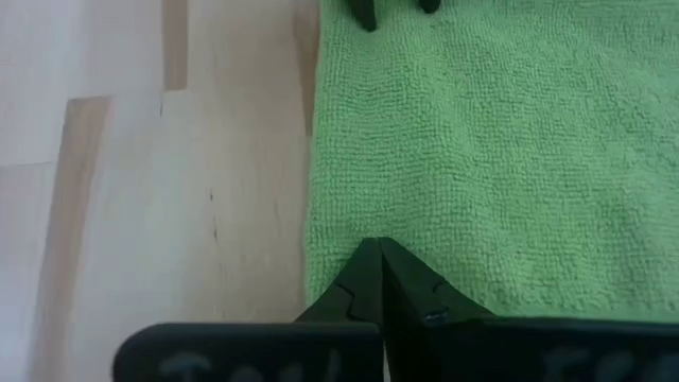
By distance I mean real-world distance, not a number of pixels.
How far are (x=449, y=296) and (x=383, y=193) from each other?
0.055m

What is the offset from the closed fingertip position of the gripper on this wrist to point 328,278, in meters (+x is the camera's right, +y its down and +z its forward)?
(-0.014, 0.008, -0.002)

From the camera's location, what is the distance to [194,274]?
0.107 metres

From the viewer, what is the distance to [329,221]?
4.49 inches

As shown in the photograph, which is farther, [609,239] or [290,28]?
[290,28]

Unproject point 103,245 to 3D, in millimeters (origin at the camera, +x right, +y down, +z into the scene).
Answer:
(-74, 17, 107)

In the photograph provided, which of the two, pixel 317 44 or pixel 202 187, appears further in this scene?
pixel 317 44

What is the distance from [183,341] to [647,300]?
0.458ft

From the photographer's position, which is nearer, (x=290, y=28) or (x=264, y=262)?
(x=264, y=262)

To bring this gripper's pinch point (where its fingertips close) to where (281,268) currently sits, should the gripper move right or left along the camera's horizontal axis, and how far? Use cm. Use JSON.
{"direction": "left", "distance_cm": 2.9}

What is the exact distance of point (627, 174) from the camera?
0.125 metres

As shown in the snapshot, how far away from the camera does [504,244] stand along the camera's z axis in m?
0.114

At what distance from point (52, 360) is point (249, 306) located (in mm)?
56

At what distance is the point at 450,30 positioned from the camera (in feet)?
0.473

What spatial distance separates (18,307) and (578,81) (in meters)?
0.210

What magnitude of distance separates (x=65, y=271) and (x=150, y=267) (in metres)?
0.025

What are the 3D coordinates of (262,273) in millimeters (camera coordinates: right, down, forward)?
(-25, 25, 108)

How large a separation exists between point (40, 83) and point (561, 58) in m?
0.202

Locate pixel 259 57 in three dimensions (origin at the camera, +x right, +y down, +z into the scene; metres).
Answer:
(-0.032, -0.053, 0.135)

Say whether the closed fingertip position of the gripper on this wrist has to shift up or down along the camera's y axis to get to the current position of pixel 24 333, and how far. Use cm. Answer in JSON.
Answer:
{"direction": "down", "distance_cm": 2.2}

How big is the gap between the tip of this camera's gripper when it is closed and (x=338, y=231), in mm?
13

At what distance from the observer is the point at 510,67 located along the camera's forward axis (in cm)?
13.9

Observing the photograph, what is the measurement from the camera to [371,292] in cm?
7.0

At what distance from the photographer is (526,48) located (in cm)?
14.3

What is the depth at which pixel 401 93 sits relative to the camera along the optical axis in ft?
0.429
